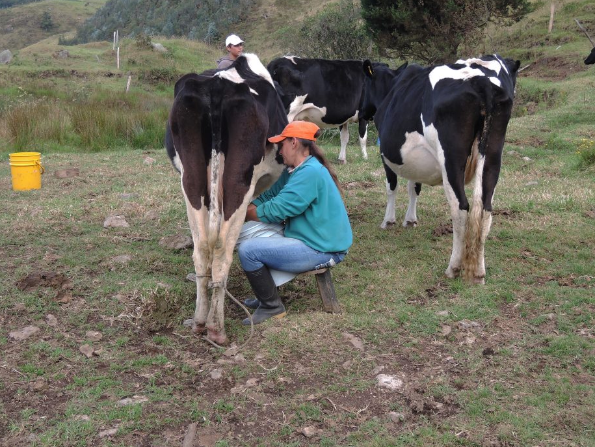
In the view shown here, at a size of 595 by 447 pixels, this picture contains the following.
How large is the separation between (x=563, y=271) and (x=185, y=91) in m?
3.97

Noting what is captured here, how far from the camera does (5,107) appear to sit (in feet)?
47.2

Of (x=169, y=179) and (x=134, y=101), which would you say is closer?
(x=169, y=179)

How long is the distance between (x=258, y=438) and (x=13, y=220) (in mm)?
5219

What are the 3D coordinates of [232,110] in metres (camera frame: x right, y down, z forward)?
(-0.49, -0.85, 4.24)

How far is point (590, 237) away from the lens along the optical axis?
6434mm

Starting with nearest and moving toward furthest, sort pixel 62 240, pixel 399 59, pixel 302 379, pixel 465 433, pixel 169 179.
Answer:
pixel 465 433
pixel 302 379
pixel 62 240
pixel 169 179
pixel 399 59

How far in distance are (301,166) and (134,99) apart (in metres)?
14.8

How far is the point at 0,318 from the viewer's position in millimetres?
4605

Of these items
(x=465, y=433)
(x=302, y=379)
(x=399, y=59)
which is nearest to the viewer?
(x=465, y=433)

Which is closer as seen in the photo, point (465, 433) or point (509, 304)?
point (465, 433)

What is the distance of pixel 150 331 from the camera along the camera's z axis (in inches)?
181

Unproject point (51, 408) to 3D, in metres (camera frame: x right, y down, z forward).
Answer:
(-1.52, 1.14, 3.48)

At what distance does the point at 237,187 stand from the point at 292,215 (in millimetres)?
529

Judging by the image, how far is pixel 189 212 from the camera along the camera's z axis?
4.32 m

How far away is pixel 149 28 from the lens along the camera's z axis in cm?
6554

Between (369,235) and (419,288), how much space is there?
1676 mm

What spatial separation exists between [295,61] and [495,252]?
6228 millimetres

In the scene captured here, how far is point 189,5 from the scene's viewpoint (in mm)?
64753

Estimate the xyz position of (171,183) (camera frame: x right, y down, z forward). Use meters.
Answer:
(-2.08, -0.67, 9.29)

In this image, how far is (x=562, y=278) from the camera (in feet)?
17.6

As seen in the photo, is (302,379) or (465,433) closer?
(465,433)

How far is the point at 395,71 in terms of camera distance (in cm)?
832
